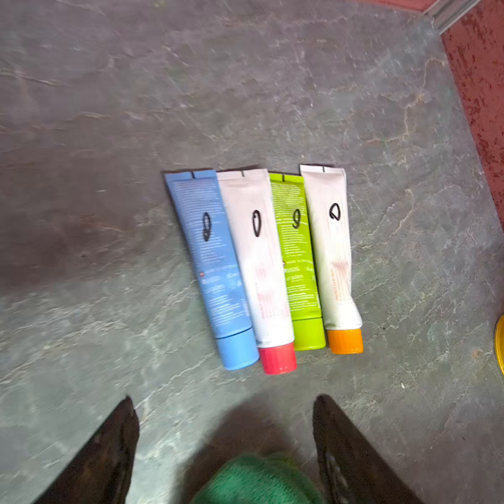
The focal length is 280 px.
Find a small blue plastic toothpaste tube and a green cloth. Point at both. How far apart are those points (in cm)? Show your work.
Small blue plastic toothpaste tube: pixel (193, 187), depth ≈ 23.2 cm
Green cloth: pixel (255, 480), depth ≈ 18.4 cm
Offset across the image ≈ 19.4 cm
Depth offset = 23.2 - 18.4 = 4.8 cm
Total distance = √(offset across the image² + depth offset²) = √(19.4² + 4.8²) = 20.0 cm
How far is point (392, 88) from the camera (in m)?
0.371
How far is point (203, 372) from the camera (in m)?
0.218
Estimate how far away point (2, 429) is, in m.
0.169
